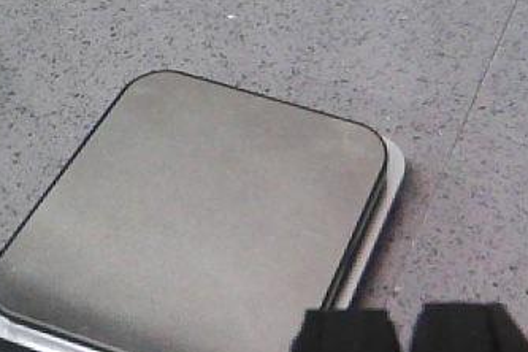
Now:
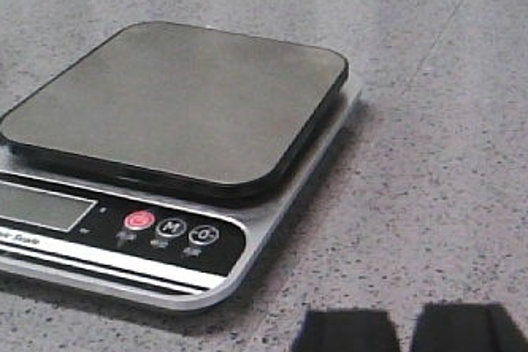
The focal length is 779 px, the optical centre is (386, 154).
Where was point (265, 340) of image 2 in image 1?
out of view
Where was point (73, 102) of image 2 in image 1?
[70, 236]
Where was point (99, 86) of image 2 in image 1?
[98, 203]
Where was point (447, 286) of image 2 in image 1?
out of view
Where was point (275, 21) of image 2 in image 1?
[309, 3]
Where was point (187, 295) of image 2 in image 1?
out of view
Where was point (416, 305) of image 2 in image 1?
out of view
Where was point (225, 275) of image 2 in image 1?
out of view
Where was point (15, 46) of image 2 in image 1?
[11, 58]
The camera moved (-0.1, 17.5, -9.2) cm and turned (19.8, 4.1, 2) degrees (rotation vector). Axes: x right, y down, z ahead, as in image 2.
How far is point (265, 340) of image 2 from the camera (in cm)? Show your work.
Match in image 1: out of view, so can't triangulate
Depth ≈ 30.7 cm
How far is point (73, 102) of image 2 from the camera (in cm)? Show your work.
Match in image 1: (70, 236)
Lens distortion: small
Without the rotation = (70, 236) rotated by (-19.8, -4.1, -2) degrees = (-28, 554)
Parallax in y = 554 - 102 = 452 px
Pixels from centre = 554 - 154 = 400 px
Depth = (focal length · move down - pixels from centre · move ahead) / parallax = (779 · 17.5 - 400 · (-9.2)) / 452 = (13632.5 - (-3680)) / 452 = 17312.5 / 452 = 38.3 cm
